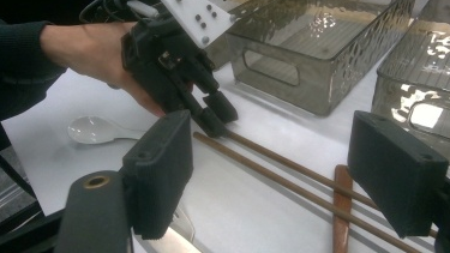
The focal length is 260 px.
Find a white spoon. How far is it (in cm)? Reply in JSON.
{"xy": [90, 130], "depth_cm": 33.2}
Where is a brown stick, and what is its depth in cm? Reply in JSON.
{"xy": [209, 142], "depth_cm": 28.9}
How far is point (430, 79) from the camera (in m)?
0.317
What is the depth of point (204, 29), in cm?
22.0
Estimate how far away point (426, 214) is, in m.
0.071
